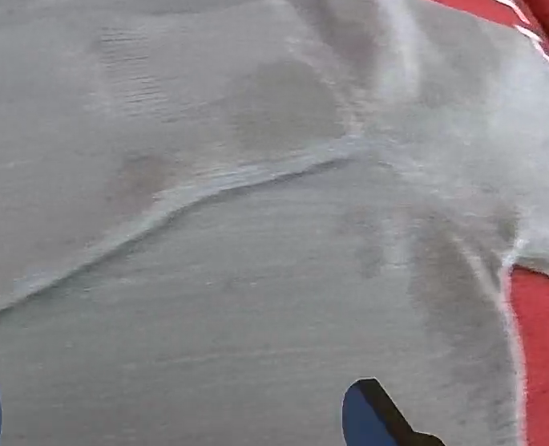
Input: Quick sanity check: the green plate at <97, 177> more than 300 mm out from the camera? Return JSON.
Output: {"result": null}
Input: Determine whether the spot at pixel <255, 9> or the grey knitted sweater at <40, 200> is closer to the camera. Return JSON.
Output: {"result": "grey knitted sweater at <40, 200>"}
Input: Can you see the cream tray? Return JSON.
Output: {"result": false}
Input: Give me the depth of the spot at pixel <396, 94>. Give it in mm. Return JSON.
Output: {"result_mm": 206}
